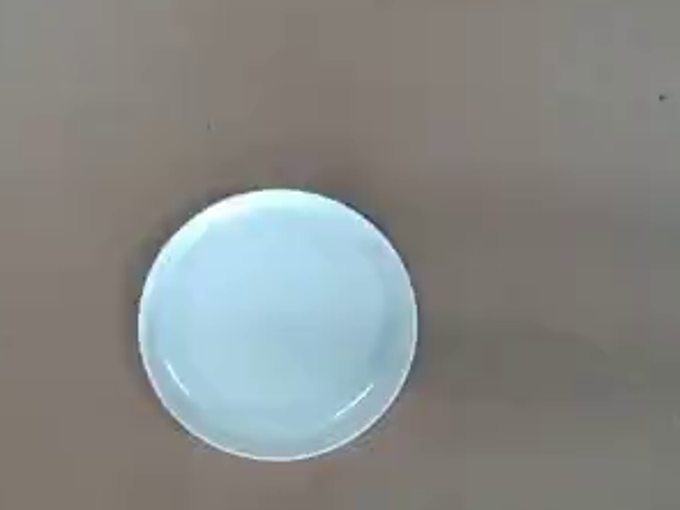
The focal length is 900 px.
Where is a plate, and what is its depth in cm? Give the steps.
Location: (277, 328)
Opposite edges: (139, 325), (416, 325)
Apparent span = 416 - 139 = 277 px
True span ≈ 18.4 cm
Distance from the camera = focal length × true span / apparent span = 900 × 18.4 / 277 = 59.8 cm
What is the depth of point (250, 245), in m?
0.593
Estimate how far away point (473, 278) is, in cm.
60.8
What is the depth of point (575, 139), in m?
0.593
